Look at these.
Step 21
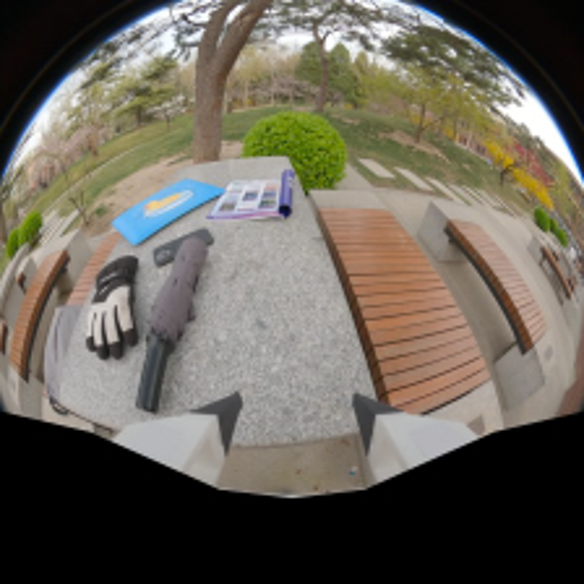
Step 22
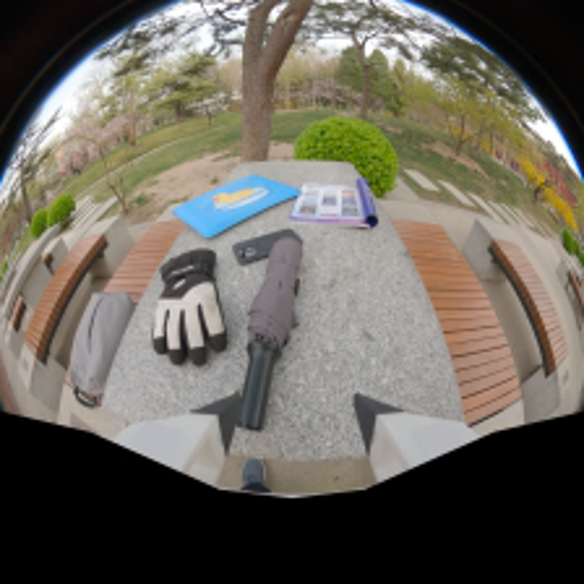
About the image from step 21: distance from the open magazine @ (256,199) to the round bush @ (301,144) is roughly 1.405 m
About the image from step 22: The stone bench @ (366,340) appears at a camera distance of 0.335 m.
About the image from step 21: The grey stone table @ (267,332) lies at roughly 0.345 m from the camera.
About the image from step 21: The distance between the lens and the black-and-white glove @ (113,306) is 0.308 m.
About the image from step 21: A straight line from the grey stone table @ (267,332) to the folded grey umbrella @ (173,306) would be 0.151 m long.
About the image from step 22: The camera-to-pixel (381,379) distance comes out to 0.290 m.
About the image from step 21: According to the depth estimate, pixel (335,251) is 1.092 m from the camera.
